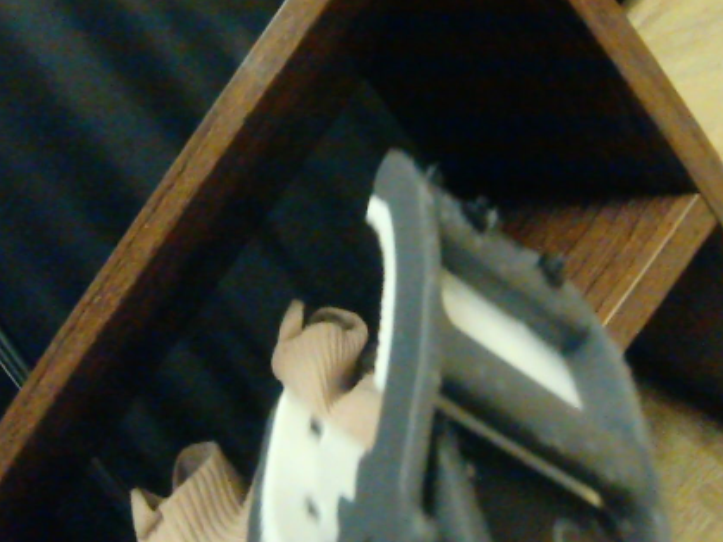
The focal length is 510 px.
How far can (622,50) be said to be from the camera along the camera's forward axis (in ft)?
0.525

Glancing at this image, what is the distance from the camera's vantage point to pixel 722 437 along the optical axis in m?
0.280

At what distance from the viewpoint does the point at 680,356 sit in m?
0.283

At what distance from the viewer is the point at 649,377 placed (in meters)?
0.320

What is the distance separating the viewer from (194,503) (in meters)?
0.221

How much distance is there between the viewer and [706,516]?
26.5cm

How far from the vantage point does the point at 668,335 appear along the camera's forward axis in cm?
27.8
